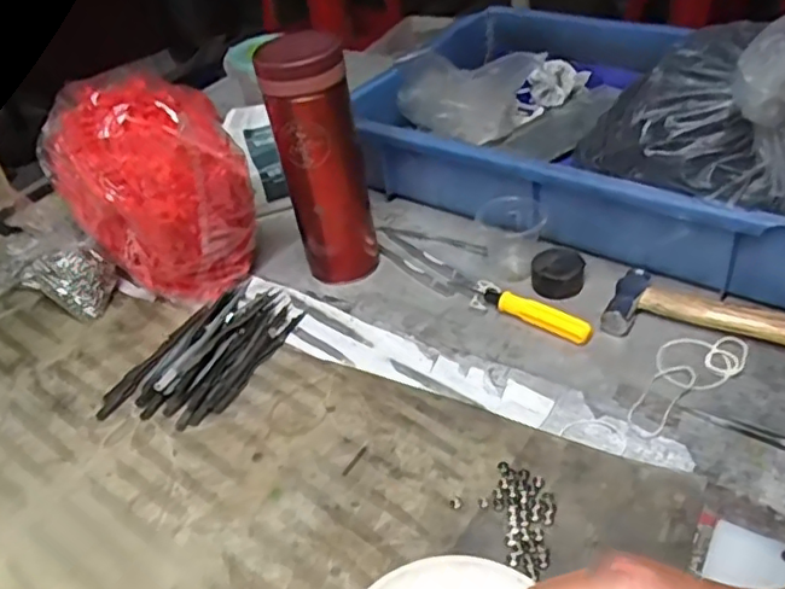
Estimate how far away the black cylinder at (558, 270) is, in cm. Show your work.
Opposite edges: (530, 273), (585, 273)
Actual size: about 4.1 cm
Size in the image = 585 - 530 = 55 px
Focal length: about 710 px
Distance from the camera = focal length * actual size / size in the image = 710 * 4.1 / 55 = 52.9 cm
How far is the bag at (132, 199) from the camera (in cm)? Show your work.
Opposite edges: (148, 73), (148, 291)
Actual size: about 17.1 cm
Size in the image = 291 - 73 = 218 px
Distance from the camera = focal length * actual size / size in the image = 710 * 17.1 / 218 = 55.7 cm
